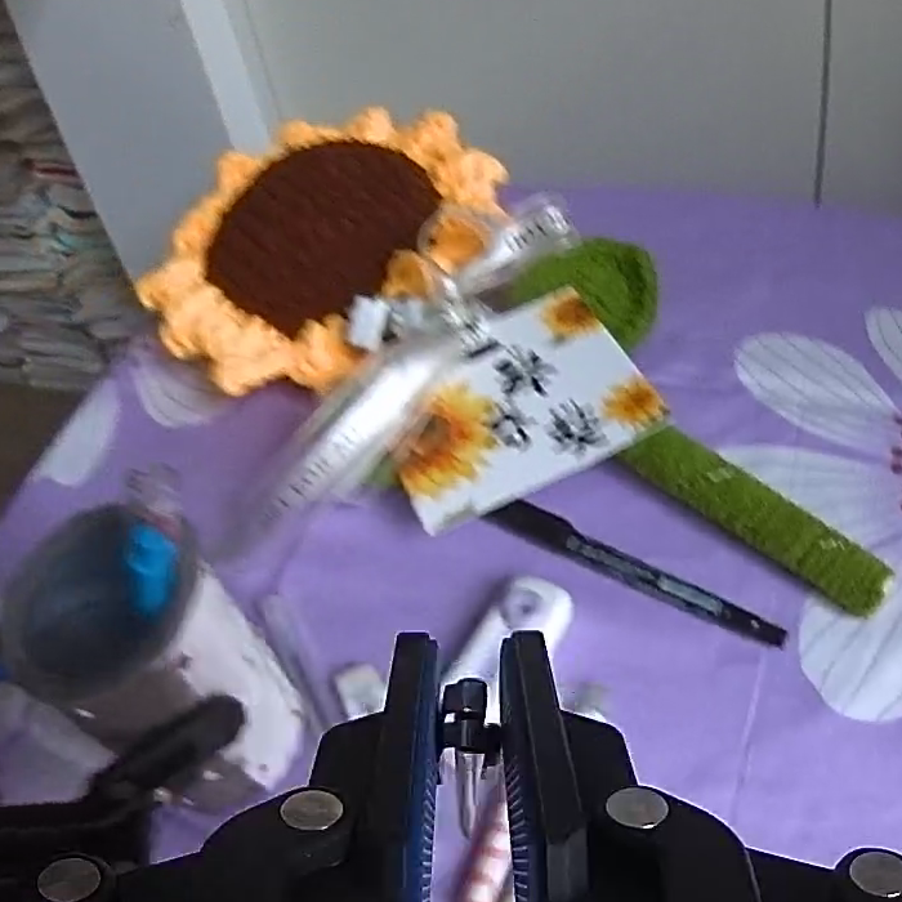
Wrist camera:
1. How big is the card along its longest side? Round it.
11 cm
